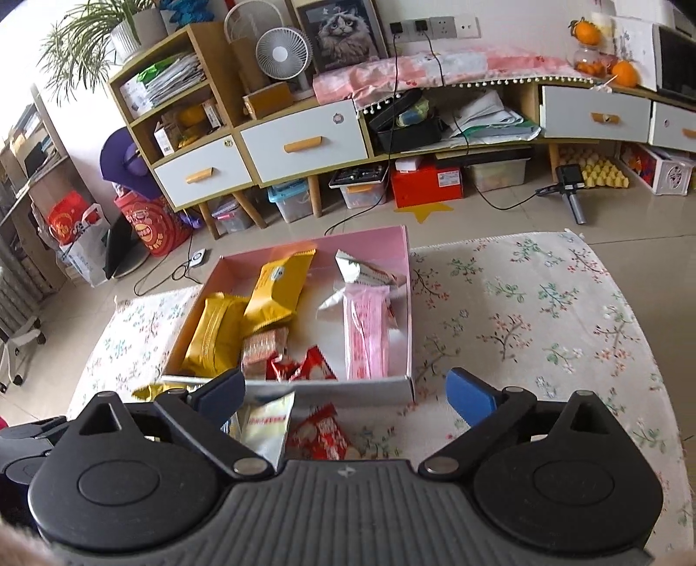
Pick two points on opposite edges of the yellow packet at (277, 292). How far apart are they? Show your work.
Actual size ~ 4.8 cm
Edges: (256, 284), (297, 300)
Size in pixels = sqrt((297 - 256)**2 + (300 - 284)**2) = 44 px
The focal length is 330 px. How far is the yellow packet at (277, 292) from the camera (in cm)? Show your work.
Depth = focal length * actual size / size in pixels = 330 * 4.8 / 44 = 36.0 cm
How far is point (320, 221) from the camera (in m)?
1.12
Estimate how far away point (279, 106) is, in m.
0.85
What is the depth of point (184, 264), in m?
1.19
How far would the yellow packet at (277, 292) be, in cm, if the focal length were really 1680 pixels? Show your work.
Depth = focal length * actual size / size in pixels = 1680 * 4.8 / 44 = 183.3 cm
